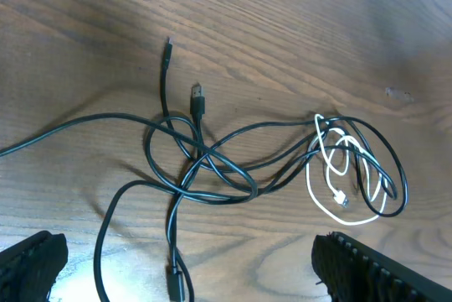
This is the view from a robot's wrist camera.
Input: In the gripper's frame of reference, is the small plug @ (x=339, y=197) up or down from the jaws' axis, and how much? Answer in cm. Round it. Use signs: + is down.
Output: +15
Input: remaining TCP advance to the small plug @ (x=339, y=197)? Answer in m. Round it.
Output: 0.24
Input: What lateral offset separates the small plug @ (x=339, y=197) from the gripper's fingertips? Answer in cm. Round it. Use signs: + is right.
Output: +21
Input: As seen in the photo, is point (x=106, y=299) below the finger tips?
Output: yes
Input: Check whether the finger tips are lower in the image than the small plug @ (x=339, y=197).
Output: yes
